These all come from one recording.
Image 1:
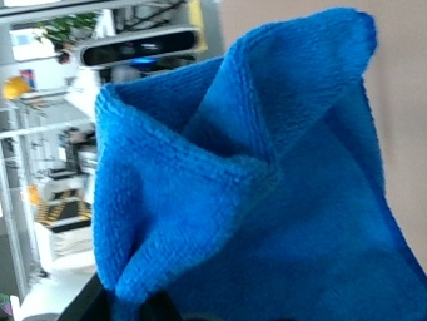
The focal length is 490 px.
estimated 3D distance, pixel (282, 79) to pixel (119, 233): 2.3 inches
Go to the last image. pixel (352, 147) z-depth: 6.1 inches
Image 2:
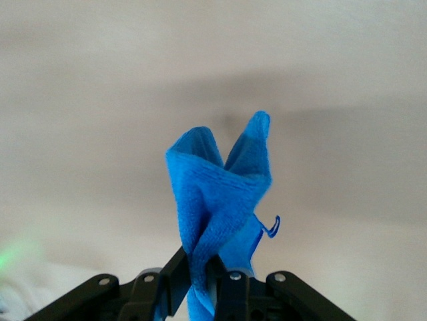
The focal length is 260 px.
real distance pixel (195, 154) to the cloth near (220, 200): 1.1 inches
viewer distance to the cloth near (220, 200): 5.3 inches
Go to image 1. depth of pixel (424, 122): 31.6 inches
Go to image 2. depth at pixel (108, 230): 20.9 inches
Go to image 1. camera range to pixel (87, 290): 5.6 inches
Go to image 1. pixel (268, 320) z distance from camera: 5.8 inches
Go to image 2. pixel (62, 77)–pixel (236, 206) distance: 16.1 inches
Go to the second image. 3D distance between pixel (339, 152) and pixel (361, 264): 7.3 inches
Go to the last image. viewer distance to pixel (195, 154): 5.5 inches
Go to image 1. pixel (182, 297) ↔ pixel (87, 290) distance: 1.1 inches
